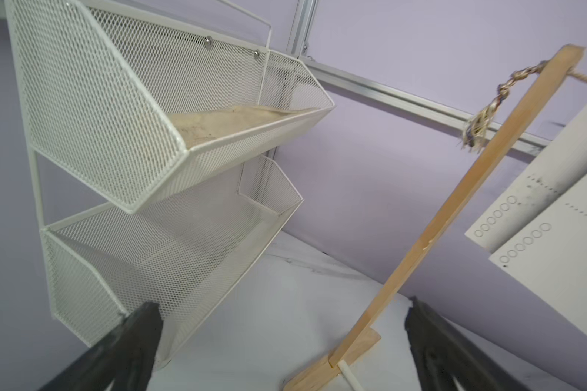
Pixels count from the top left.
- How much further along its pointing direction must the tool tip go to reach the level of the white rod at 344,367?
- 158 mm
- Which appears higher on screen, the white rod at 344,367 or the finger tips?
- the finger tips
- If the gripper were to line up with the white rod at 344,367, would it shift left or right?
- right
